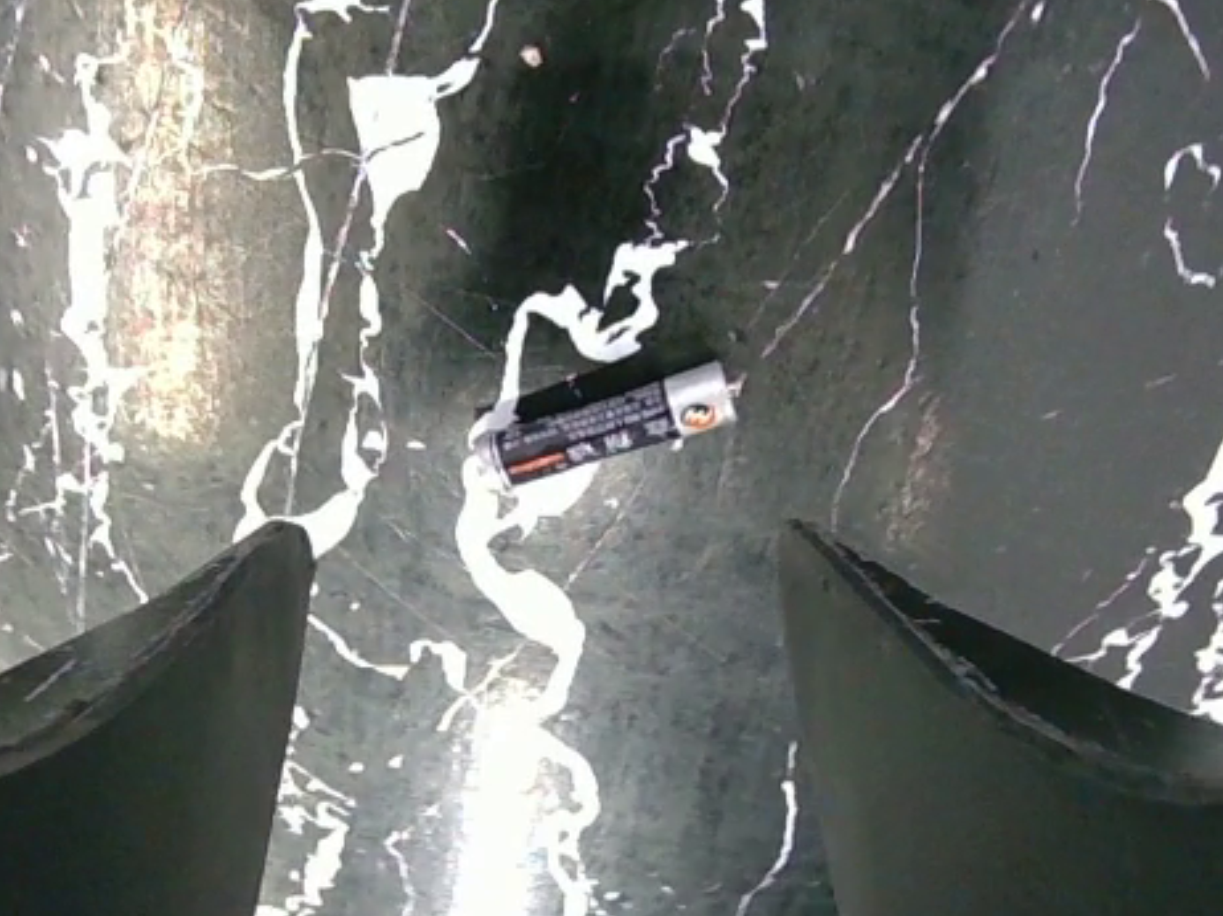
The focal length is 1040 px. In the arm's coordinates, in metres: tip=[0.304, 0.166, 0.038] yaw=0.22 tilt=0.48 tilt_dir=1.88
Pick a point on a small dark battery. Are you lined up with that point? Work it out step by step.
Small dark battery: at (686, 403)
Spot straight below the gripper: (554, 478)
Error right in the picture: about 0.021 m
Error up in the picture: about 0.014 m
Picture right, in the arm's axes = (cos(yaw), sin(yaw)) = (cos(0.22), sin(0.22)) = (0.976, 0.218)
Picture up, in the arm's axes = (-sin(yaw), cos(yaw)) = (-0.218, 0.976)
Move = error right * picture right + error up * picture up = 0.021 * (0.976, 0.218) + 0.014 * (-0.218, 0.976) = (0.017, 0.018) m
Goal = tip + move = (0.304, 0.166) + (0.017, 0.018) = (0.321, 0.184) m
Length of the move = sqrt(0.017^2 + 0.018^2) = 0.025 m
Lined up (within 0.02 m)? 0.025 >= 0.02, so no
